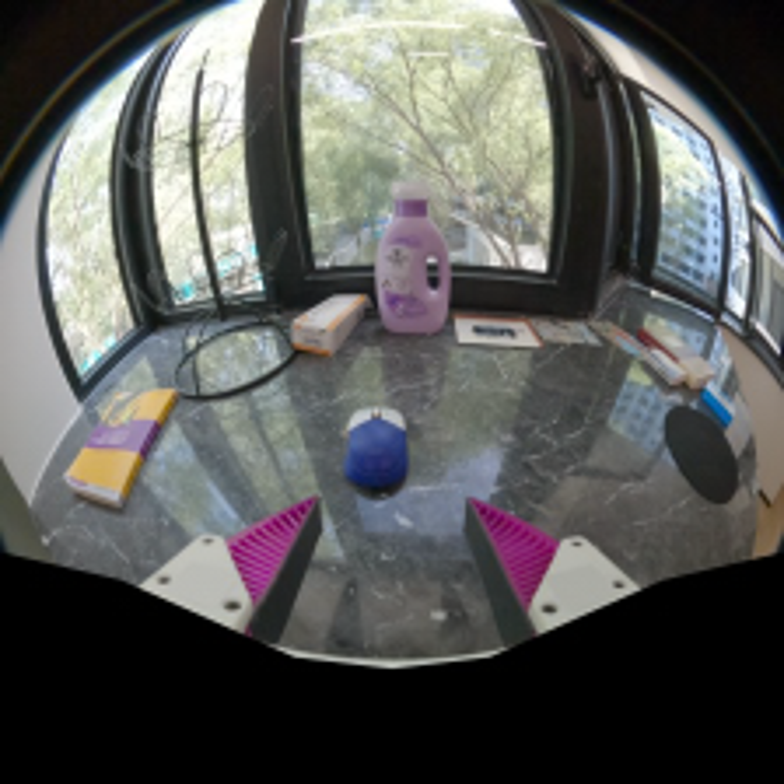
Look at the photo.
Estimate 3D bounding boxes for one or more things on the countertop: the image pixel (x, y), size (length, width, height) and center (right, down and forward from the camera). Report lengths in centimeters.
- blue computer mouse: [376, 456], [8.7, 6.3, 4.1], [-1.4, 5.5, 31.0] cm

